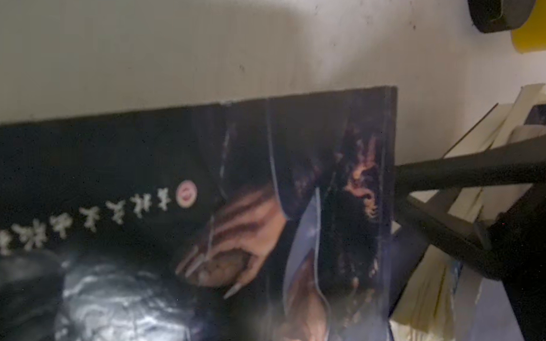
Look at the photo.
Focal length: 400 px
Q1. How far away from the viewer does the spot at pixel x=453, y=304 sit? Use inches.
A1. 7.6 in

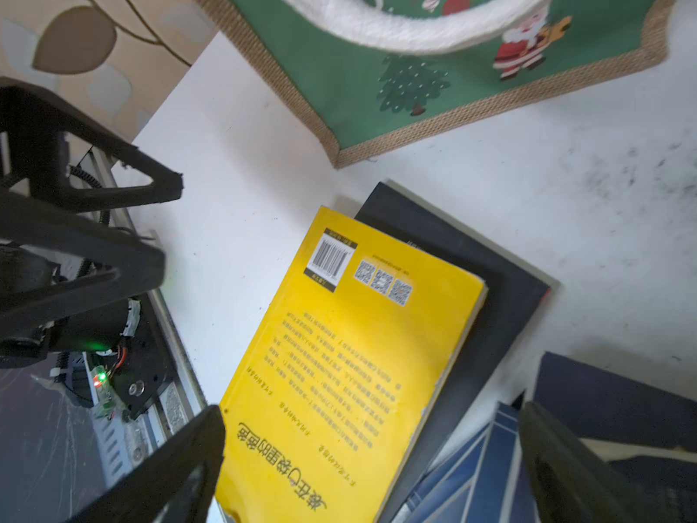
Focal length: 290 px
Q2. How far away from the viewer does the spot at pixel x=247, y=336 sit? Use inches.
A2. 11.1 in

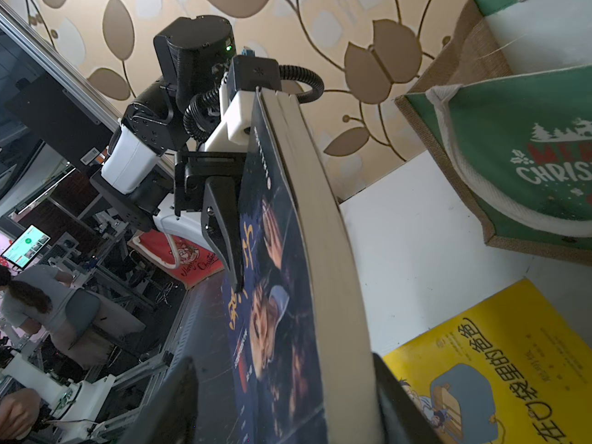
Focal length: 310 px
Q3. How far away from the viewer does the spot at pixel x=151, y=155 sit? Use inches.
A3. 16.1 in

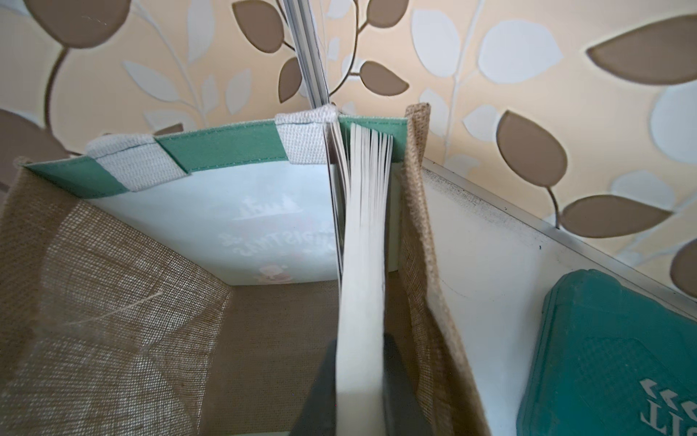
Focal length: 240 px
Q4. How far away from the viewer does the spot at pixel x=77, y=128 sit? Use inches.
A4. 12.9 in

